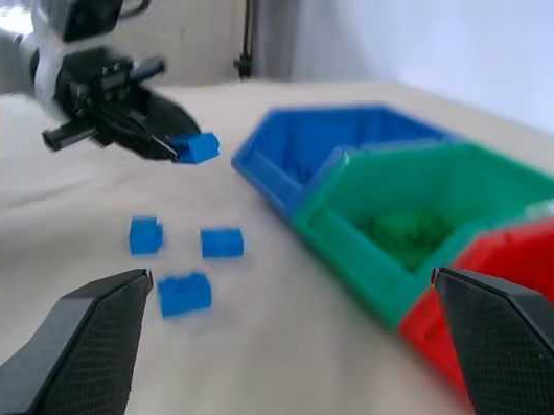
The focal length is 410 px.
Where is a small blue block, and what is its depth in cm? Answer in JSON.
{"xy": [188, 293], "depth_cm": 25.1}
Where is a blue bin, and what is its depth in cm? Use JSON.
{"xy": [295, 146], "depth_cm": 40.6}
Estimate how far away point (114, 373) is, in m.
0.078
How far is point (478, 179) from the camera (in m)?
0.344
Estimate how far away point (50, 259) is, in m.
0.290
